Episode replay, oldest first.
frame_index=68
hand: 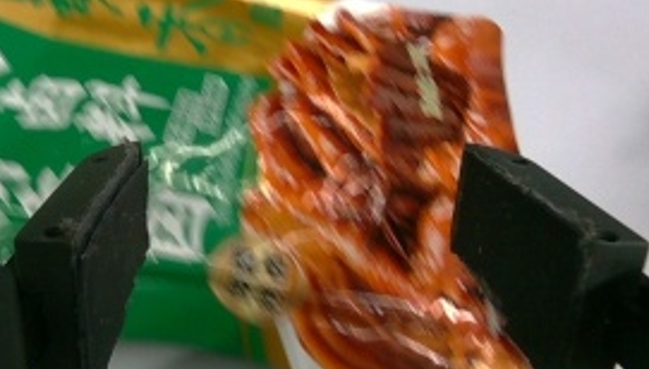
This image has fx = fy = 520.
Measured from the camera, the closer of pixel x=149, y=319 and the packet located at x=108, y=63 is pixel x=149, y=319.
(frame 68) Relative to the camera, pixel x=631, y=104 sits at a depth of ten inches.
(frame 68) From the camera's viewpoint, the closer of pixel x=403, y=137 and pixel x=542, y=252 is pixel x=542, y=252.
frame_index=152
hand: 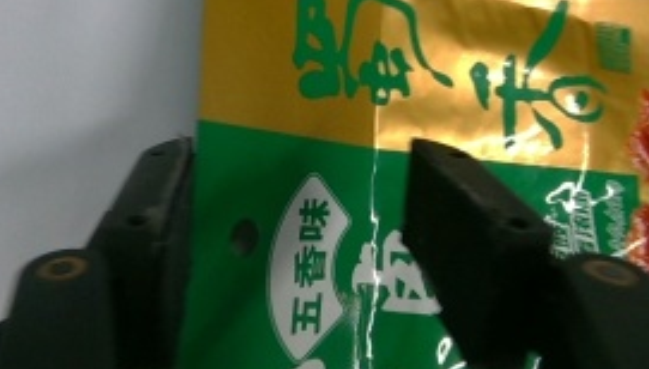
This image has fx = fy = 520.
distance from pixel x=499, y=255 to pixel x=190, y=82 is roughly three inches
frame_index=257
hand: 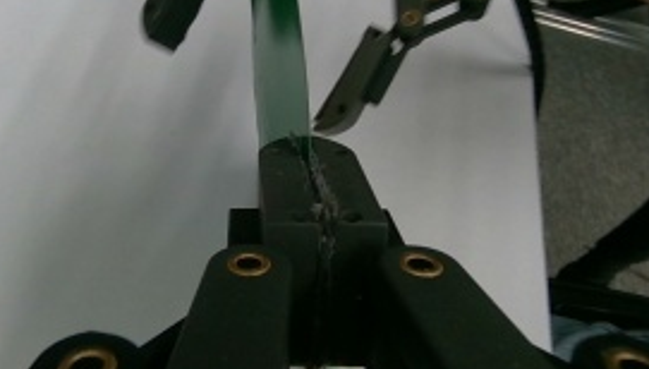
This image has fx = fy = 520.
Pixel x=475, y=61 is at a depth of seventeen inches.
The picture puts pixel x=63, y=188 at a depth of twelve inches.
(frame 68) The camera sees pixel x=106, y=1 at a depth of seven inches.
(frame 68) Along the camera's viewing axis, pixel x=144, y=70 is seven inches out.
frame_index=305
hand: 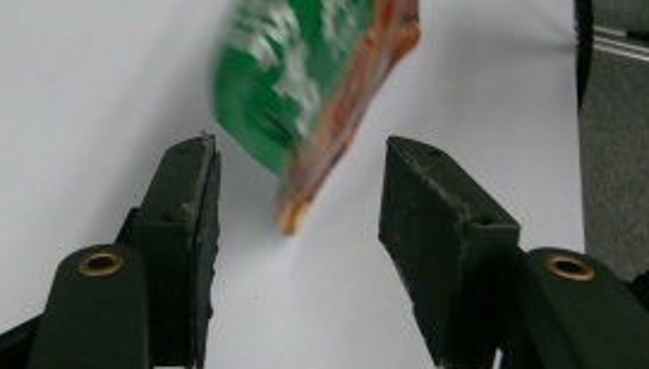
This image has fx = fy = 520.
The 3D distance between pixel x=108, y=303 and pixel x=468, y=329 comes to two inches.
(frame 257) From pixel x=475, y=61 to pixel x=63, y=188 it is thirteen inches.
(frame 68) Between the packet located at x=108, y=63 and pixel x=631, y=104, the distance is nine inches.
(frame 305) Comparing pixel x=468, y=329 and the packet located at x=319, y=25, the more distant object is the packet located at x=319, y=25.
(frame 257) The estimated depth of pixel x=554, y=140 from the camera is fifty-two inches.
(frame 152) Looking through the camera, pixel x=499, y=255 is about three inches away.
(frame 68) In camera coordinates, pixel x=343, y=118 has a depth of seven inches.
